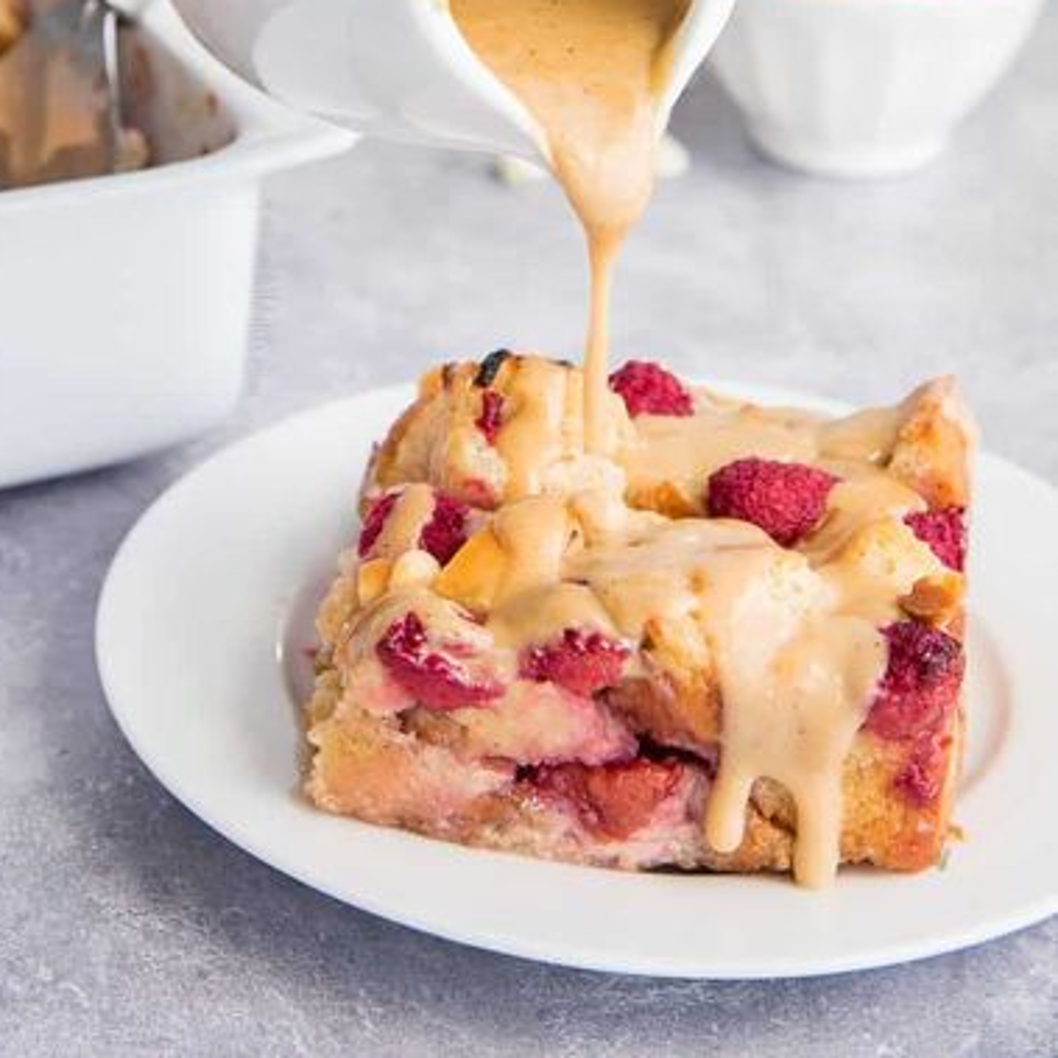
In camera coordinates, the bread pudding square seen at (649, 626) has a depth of 62cm.
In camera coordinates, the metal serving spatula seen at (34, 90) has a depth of 80cm.
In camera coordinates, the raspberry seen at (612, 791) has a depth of 63cm.
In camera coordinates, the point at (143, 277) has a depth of 72cm.
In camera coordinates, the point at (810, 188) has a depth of 90cm.
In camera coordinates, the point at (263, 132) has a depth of 73cm.
